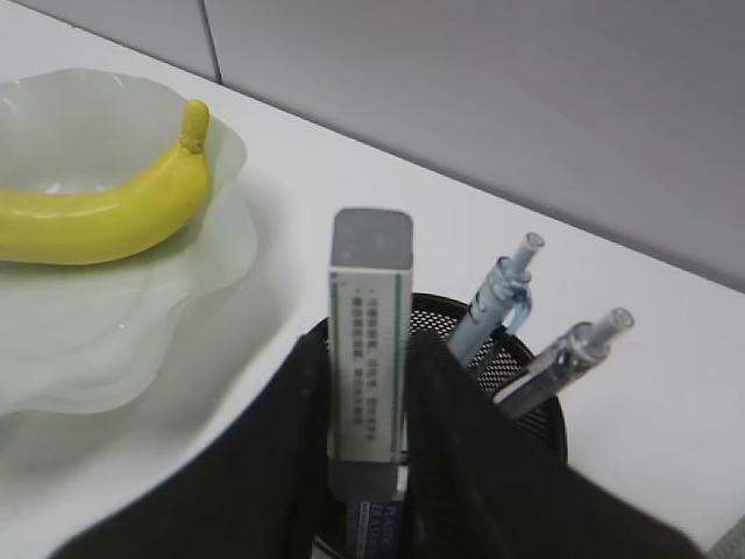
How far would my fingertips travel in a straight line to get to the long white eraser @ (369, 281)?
Distance is 2.6 cm.

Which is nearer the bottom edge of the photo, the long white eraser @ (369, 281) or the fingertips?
The fingertips are closer to the bottom edge than the long white eraser @ (369, 281).

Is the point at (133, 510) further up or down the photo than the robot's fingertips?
In the photo, the point at (133, 510) appears further down.

